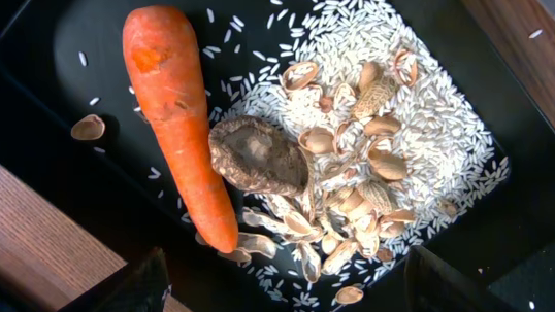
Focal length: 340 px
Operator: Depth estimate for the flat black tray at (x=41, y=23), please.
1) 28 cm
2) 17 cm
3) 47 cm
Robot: 2) 17 cm
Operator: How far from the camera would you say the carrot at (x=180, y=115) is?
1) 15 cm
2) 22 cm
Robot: 1) 15 cm
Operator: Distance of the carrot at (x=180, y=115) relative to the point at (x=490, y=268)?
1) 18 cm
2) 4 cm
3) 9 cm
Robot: 1) 18 cm
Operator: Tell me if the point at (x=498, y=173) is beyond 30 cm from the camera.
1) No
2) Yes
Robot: 1) No
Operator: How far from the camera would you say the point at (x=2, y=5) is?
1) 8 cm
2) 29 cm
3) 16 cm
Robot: 3) 16 cm
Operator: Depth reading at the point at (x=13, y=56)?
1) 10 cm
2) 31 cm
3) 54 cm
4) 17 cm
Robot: 4) 17 cm
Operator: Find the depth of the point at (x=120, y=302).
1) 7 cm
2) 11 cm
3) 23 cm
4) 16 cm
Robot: 1) 7 cm
